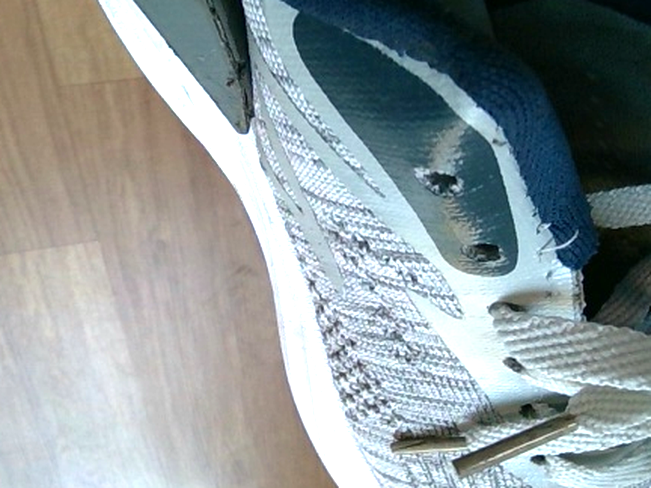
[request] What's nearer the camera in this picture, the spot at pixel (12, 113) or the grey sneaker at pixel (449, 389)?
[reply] The grey sneaker at pixel (449, 389)
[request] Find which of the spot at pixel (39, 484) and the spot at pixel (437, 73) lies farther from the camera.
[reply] The spot at pixel (39, 484)
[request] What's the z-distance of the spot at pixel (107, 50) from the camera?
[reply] Around 20.4 inches
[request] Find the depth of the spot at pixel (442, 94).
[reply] Around 2.4 inches
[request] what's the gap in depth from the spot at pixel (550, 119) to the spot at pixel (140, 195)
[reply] Around 20.4 inches
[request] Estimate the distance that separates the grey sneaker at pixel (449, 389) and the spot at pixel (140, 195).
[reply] Around 20.7 inches
